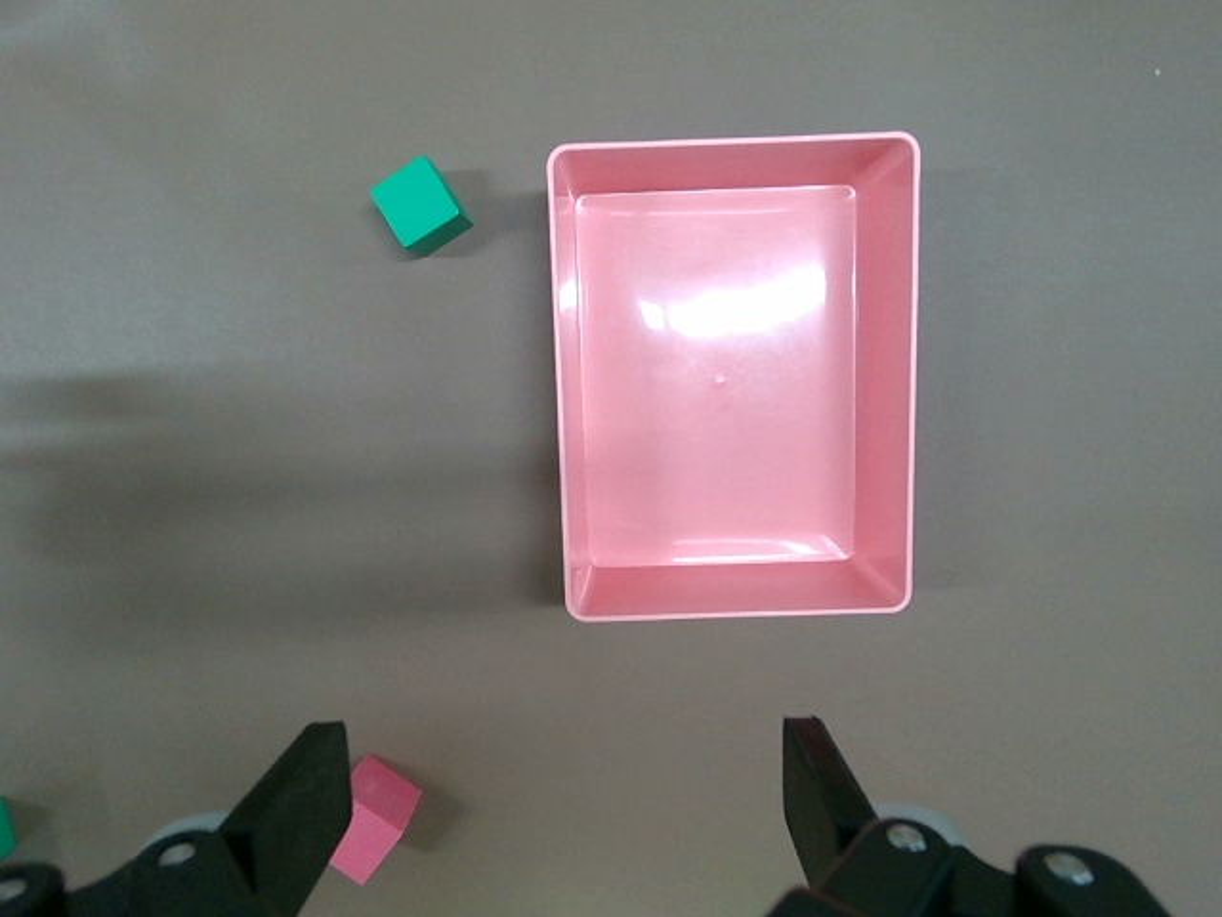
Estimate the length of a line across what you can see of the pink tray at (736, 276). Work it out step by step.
True size ~ 32.1 cm
Edge pixels: (732, 141), (748, 614)
Apparent size = sqrt((748 - 732)**2 + (614 - 141)**2) = 473 px
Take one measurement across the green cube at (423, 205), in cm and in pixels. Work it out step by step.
True size ~ 5.0 cm
Edge pixels: (392, 227), (449, 189)
Apparent size = sqrt((449 - 392)**2 + (227 - 189)**2) = 69 px
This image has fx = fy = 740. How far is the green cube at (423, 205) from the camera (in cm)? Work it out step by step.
Distance from the camera = focal length * true size / apparent size = 740 * 5.0 / 69 = 53.6 cm
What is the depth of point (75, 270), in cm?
58.8
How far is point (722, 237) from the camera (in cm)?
57.4
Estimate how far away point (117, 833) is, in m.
0.660
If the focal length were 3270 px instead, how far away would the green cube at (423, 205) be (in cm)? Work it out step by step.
Distance from the camera = focal length * true size / apparent size = 3270 * 5.0 / 69 = 237.0 cm
